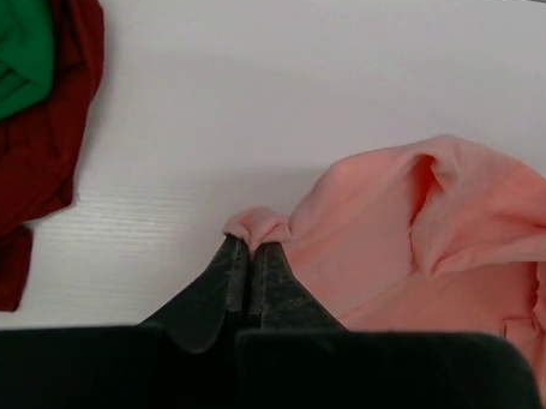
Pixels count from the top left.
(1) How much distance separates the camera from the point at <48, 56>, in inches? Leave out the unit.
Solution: 13.3
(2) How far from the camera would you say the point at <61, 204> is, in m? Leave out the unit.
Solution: 0.384
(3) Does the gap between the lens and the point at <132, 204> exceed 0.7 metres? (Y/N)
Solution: N
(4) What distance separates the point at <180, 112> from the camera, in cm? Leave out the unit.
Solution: 41.5
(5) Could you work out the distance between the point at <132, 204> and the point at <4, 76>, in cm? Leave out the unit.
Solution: 13.7
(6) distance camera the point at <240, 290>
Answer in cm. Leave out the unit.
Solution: 9.8
